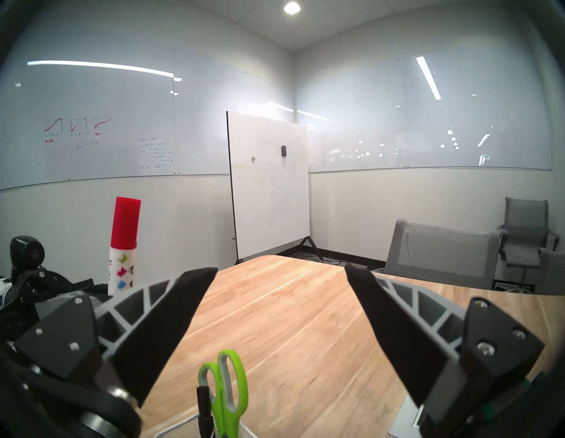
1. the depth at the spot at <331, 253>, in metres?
2.96 m
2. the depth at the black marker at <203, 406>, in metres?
0.20 m
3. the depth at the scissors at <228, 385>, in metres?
0.21 m
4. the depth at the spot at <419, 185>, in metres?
2.12 m
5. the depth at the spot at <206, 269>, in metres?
0.10 m
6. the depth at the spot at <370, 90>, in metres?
2.32 m
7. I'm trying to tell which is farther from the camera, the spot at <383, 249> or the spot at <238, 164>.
the spot at <383, 249>
